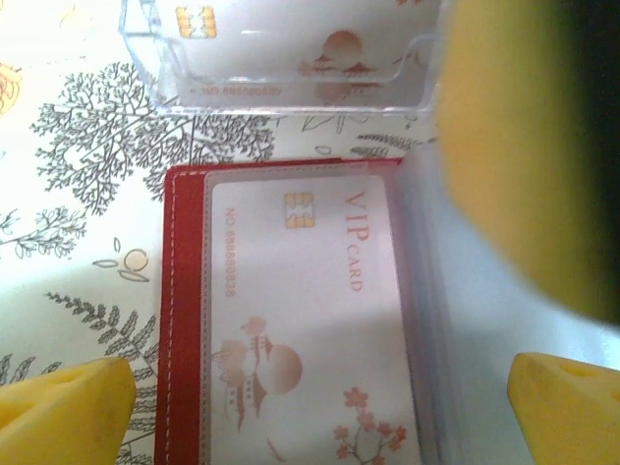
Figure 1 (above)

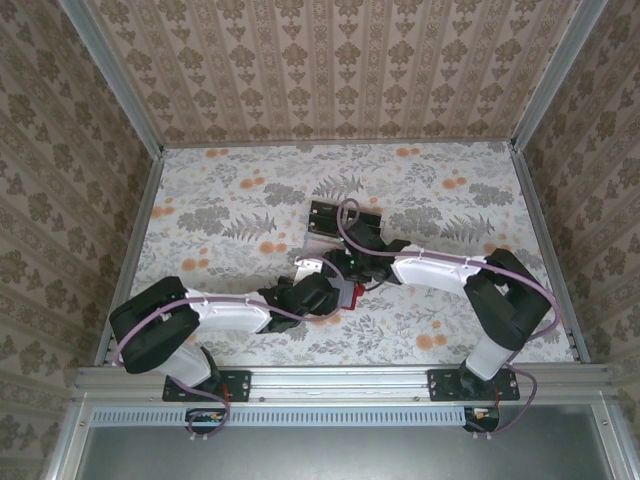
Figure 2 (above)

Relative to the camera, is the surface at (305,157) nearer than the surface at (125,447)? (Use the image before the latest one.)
no

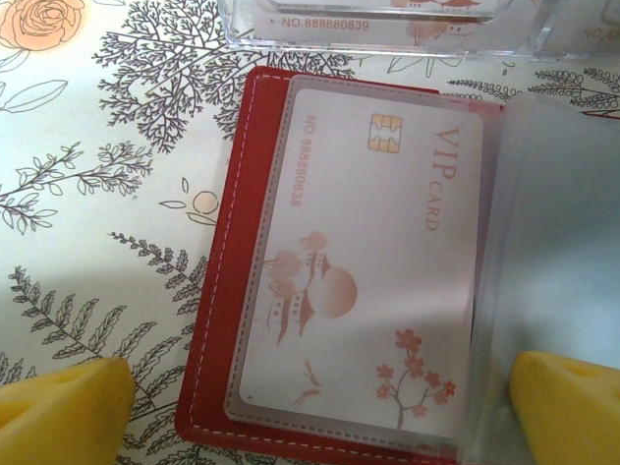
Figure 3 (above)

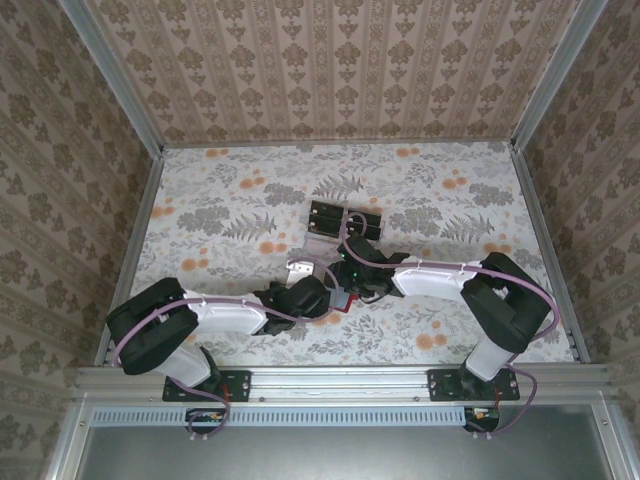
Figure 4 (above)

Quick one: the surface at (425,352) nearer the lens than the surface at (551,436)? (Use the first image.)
no

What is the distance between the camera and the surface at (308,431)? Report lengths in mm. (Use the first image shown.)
About 104mm from the camera.

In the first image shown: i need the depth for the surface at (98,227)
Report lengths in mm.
Roughly 126mm from the viewpoint.

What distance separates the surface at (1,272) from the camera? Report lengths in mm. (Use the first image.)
That's 121mm.

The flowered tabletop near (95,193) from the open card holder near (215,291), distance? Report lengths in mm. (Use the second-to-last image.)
Estimated: 49mm.

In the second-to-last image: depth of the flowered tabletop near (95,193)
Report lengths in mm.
Looks like 114mm.

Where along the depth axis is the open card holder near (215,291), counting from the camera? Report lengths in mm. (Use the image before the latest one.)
Estimated at 101mm.

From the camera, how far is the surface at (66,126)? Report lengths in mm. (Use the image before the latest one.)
The surface at (66,126) sits about 120mm away.

